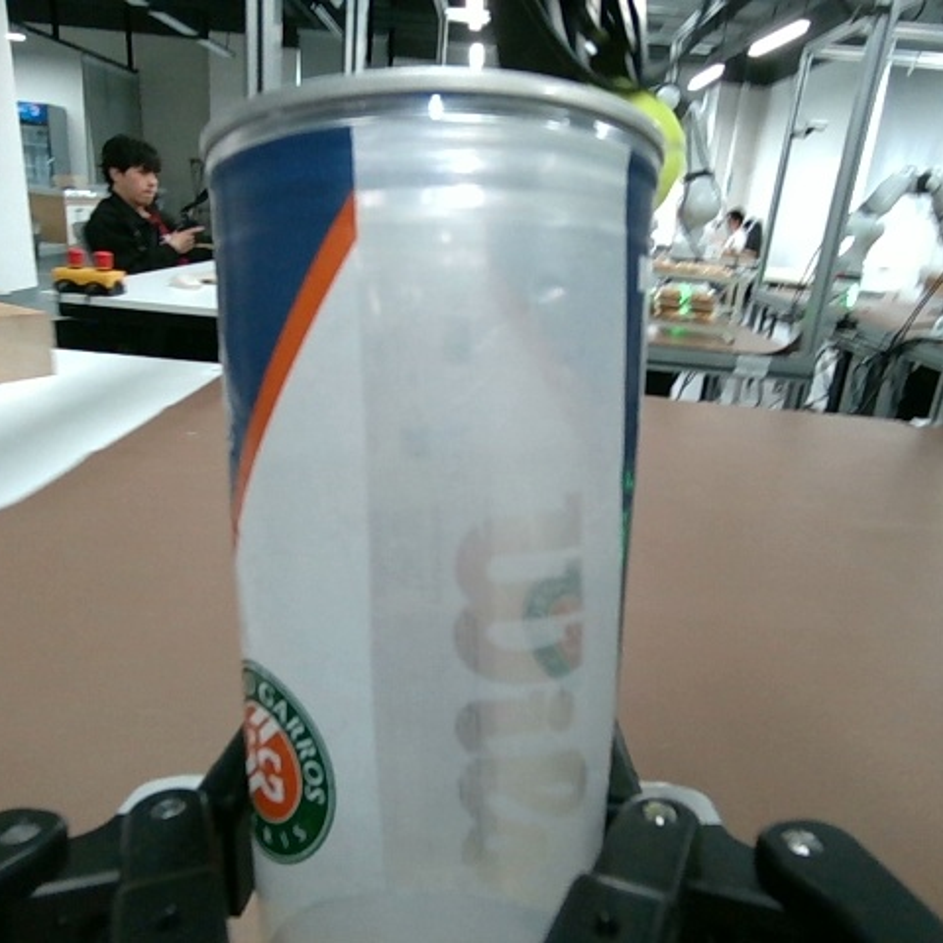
- camera range to the can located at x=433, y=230 (centimeters): 9.4
